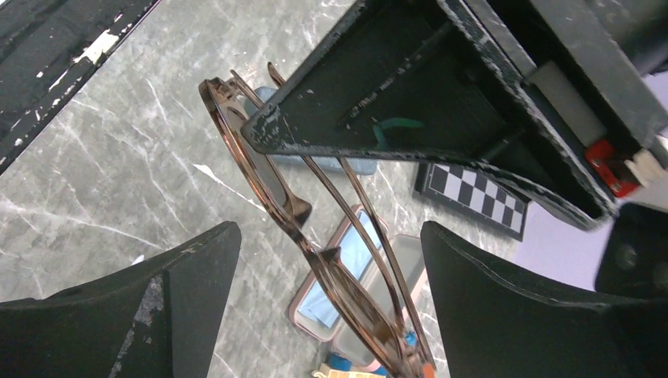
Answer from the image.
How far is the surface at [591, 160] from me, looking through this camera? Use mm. Approximately 99mm
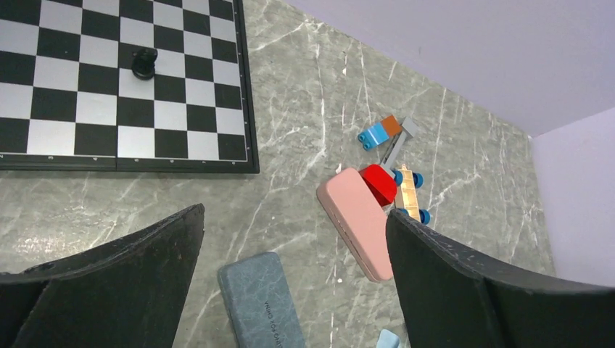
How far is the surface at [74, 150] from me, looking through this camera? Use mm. Approximately 308mm
